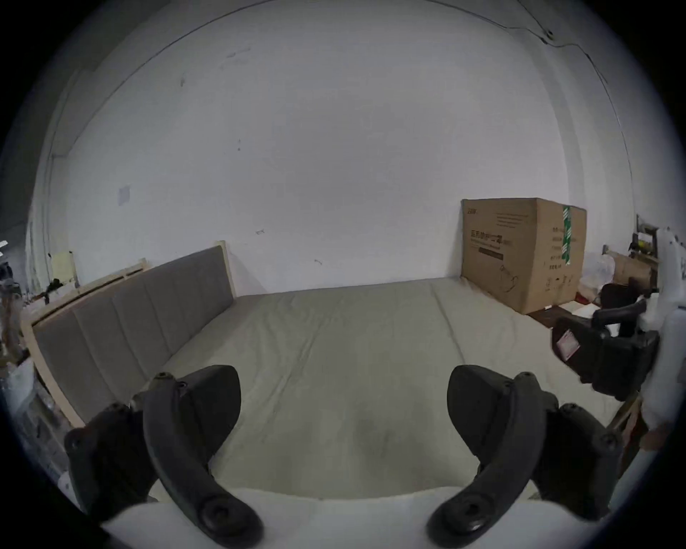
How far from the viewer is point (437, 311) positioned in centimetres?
79.6

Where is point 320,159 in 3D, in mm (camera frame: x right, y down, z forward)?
(-127, -647, 1019)

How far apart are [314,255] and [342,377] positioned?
796mm

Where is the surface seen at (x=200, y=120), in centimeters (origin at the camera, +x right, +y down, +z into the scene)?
(-97.4, -105.2, 88.4)

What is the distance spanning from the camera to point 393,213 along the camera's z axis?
1114 mm

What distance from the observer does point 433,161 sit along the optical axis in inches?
40.10

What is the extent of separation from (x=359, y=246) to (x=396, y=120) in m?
0.799

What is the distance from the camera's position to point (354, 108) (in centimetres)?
92.0

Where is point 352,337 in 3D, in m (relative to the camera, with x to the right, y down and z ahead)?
(0.032, 0.219, 0.691)

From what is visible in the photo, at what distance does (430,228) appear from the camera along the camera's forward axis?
114.1 cm

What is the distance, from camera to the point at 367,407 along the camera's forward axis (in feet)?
1.321

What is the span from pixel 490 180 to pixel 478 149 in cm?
22.5

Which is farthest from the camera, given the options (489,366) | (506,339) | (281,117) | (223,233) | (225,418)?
(223,233)

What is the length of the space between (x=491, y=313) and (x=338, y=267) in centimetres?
84.5

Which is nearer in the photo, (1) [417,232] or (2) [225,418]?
(2) [225,418]

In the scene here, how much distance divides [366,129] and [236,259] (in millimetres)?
1110

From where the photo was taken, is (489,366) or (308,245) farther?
(308,245)

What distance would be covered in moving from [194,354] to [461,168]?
1.684 m

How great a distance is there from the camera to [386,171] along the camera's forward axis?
1043 mm

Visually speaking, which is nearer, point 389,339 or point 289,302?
point 389,339

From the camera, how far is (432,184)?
1062 mm

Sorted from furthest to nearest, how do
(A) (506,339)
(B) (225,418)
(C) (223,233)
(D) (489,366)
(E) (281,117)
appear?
(C) (223,233), (E) (281,117), (A) (506,339), (D) (489,366), (B) (225,418)

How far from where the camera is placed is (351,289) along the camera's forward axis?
1.152m
